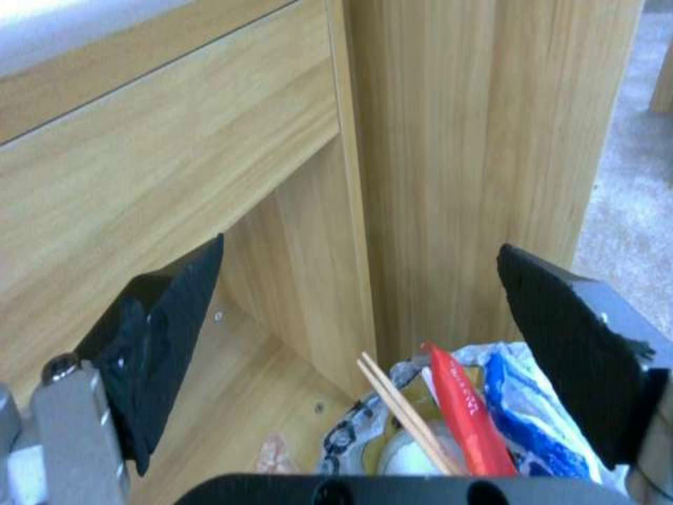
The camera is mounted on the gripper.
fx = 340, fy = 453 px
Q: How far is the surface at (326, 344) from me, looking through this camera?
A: Approximately 45.5 cm.
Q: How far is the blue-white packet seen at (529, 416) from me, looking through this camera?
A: Approximately 23.7 cm.
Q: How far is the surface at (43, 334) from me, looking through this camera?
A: Approximately 18.4 cm.
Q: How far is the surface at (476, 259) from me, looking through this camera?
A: Approximately 35.8 cm.
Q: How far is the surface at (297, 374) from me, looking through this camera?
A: Approximately 50.7 cm.
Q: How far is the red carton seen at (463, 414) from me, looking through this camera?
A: Approximately 25.0 cm.
